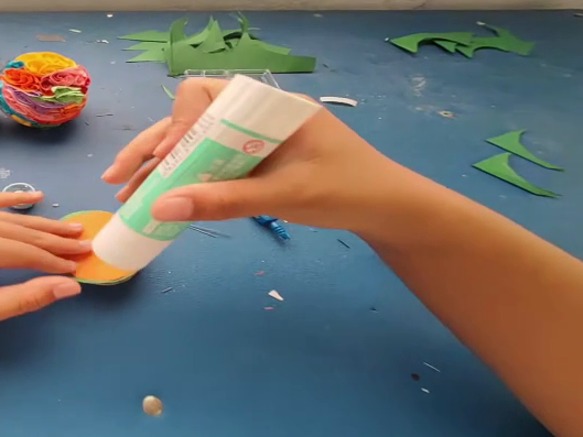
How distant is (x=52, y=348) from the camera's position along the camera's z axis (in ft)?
0.576

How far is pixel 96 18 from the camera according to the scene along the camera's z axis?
383 millimetres

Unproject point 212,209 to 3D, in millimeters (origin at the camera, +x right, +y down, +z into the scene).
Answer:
(-22, -3, 125)

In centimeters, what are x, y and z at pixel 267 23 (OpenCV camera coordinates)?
(-1.7, -33.2, 49.5)

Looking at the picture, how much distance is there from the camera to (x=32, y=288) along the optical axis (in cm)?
13.3

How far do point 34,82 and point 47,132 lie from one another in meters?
0.070

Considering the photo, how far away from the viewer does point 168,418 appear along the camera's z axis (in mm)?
198

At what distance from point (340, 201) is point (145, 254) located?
7.9cm

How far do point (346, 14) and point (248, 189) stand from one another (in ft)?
1.861

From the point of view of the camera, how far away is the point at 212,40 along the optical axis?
15.34 inches

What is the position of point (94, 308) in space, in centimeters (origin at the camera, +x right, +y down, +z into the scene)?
(-10.5, 7.7, 20.0)

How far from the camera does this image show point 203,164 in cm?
12.7

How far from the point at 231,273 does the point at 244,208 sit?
5.52 inches

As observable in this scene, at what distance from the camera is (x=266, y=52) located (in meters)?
0.410

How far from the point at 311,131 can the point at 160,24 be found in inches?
15.92

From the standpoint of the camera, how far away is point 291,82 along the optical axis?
1.379 feet

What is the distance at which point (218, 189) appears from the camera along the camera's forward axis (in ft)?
0.407
